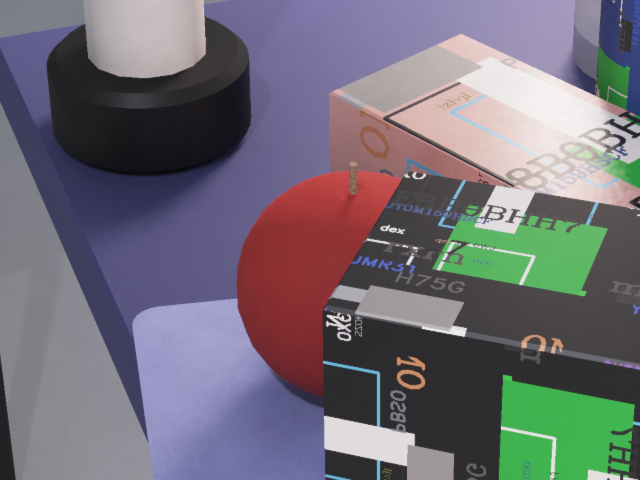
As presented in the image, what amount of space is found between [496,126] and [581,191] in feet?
0.15

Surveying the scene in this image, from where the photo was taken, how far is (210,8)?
883 mm

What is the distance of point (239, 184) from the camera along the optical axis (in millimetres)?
759

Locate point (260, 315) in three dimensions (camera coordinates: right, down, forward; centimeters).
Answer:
(-1.8, 2.3, 61.8)

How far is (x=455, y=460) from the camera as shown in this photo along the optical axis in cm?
42.7

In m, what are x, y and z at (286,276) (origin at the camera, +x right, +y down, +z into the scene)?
(-0.010, 0.011, 0.610)

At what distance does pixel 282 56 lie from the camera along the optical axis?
0.84 metres

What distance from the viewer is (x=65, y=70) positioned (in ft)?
2.50

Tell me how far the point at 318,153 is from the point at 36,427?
1431 mm

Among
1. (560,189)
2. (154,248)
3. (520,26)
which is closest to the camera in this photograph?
(560,189)

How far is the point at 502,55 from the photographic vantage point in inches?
27.41

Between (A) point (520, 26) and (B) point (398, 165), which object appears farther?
(A) point (520, 26)

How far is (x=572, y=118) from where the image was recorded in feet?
2.16

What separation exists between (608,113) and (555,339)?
0.27 metres

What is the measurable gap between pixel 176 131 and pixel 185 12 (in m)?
0.04

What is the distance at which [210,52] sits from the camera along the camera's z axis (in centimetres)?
77.3

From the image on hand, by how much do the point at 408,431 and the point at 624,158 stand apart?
0.23 metres

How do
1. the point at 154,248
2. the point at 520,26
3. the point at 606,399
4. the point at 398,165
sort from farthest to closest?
the point at 520,26
the point at 154,248
the point at 398,165
the point at 606,399

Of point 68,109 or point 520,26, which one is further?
point 520,26

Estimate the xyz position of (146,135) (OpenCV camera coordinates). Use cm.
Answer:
(-6.4, -3.9, 75.1)

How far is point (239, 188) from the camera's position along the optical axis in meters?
0.76
